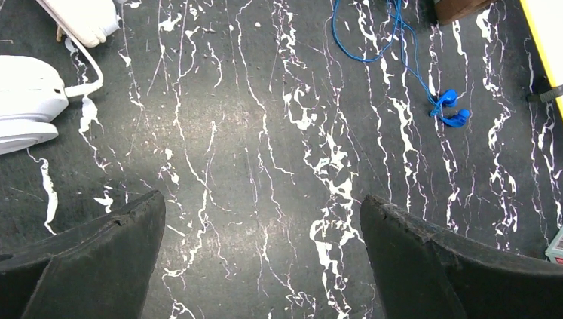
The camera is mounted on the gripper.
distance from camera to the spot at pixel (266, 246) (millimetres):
309
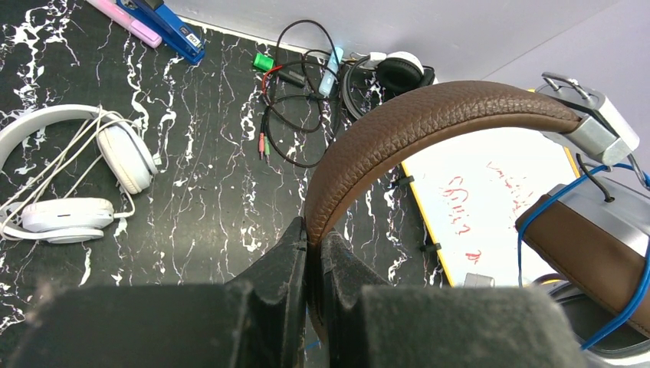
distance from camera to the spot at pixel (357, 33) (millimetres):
668
